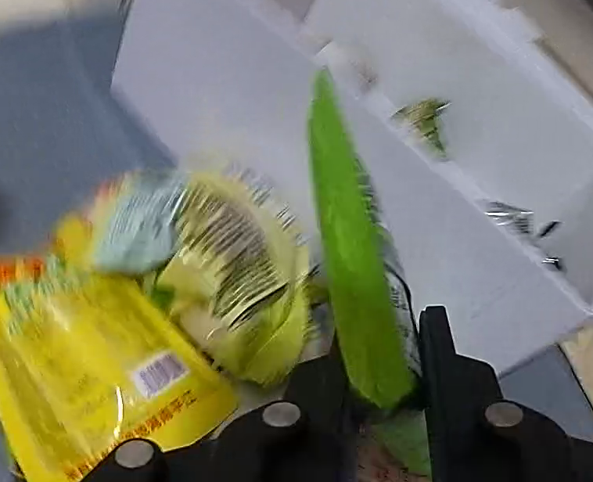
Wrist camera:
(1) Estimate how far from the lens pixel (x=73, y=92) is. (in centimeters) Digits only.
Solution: 27.3
